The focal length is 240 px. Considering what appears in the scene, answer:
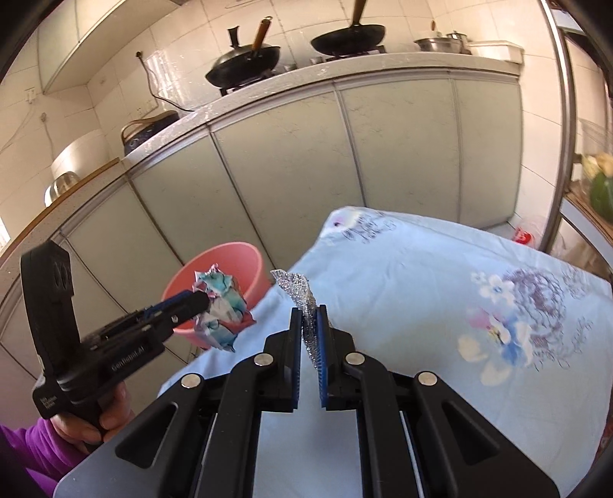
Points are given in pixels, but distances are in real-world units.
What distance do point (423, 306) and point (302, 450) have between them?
20.8 cm

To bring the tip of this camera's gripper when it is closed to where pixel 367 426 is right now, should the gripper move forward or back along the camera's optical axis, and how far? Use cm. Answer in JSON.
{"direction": "back", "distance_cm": 8.0}

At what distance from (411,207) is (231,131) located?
2.178 feet

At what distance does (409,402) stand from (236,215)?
2.640 ft

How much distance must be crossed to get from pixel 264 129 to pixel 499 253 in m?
0.650

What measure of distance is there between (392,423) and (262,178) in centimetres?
74.5

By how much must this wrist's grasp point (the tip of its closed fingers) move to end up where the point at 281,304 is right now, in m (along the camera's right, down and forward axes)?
(-0.038, 0.034, 0.189)

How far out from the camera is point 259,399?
0.213 feet

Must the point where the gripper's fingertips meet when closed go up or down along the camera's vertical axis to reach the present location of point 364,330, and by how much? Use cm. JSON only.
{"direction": "down", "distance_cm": 5.3}

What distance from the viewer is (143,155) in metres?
0.605

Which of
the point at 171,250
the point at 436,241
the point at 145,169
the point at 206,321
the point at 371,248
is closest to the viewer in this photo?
the point at 206,321

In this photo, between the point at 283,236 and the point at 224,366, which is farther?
the point at 283,236

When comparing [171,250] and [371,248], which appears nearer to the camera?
[371,248]

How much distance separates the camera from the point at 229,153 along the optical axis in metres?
0.655

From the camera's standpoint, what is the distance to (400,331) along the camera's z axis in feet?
0.787

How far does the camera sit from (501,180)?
2.317 ft

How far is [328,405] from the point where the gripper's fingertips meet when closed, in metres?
0.065

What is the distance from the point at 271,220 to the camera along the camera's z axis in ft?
2.676

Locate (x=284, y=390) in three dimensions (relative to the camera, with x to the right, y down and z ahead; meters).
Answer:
(-0.008, 0.046, 0.069)

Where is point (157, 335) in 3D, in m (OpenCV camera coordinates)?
(-0.098, 0.054, 0.125)

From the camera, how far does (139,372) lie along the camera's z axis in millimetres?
523

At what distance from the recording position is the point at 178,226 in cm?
80.8

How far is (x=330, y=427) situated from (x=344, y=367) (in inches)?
6.46

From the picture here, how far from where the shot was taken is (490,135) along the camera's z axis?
1.946ft

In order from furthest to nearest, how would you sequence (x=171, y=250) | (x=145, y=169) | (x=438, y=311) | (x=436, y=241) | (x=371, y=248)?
(x=171, y=250), (x=145, y=169), (x=371, y=248), (x=436, y=241), (x=438, y=311)

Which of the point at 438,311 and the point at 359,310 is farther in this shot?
the point at 359,310

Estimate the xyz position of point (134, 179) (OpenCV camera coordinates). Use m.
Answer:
(-0.636, -0.271, 0.664)
